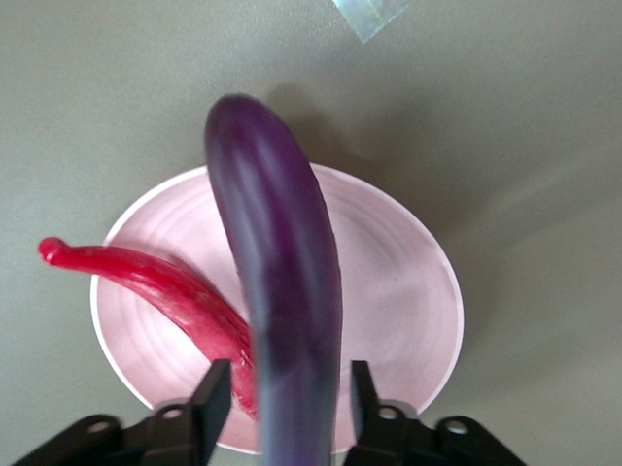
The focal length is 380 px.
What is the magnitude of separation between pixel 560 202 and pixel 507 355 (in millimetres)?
103

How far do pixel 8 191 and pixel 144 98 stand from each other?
9.6cm

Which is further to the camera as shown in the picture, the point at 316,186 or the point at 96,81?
the point at 96,81

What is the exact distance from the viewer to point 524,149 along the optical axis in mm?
178

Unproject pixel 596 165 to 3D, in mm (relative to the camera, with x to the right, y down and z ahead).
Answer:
(136, -35, 180)

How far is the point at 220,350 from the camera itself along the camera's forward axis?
0.679 ft

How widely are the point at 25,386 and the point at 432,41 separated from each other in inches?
13.26

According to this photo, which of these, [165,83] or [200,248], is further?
[200,248]

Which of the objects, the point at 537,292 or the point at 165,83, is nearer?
the point at 165,83

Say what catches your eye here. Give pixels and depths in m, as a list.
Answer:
- purple eggplant [276,292]: 0.123 m
- pink plate [389,292]: 0.206 m
- red chili [165,285]: 0.190 m

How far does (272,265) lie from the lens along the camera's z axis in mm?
120

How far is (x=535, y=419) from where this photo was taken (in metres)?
0.258

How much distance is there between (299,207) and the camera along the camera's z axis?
0.118m

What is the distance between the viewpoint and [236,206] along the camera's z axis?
11.7 cm

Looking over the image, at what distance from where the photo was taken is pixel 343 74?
167 millimetres

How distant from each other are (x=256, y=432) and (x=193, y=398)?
144 mm

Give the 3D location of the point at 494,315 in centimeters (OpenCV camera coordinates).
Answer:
(10.6, 4.6, 22.1)

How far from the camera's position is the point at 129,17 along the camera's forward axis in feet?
0.528
